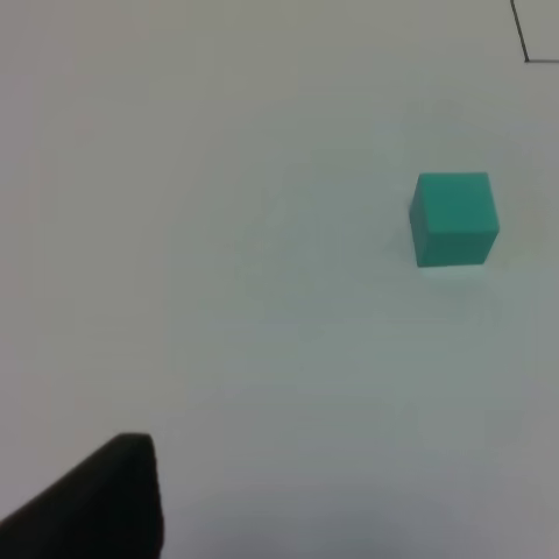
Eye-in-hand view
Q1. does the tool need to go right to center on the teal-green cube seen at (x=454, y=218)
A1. yes

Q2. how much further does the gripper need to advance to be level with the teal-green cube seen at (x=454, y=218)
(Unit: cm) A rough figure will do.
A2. 27 cm

